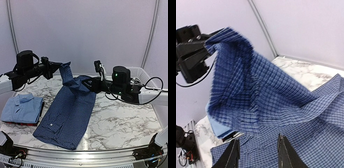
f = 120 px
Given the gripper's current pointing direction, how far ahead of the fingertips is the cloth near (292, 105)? 13.8 centimeters
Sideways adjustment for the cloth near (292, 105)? right by 8.1 centimeters
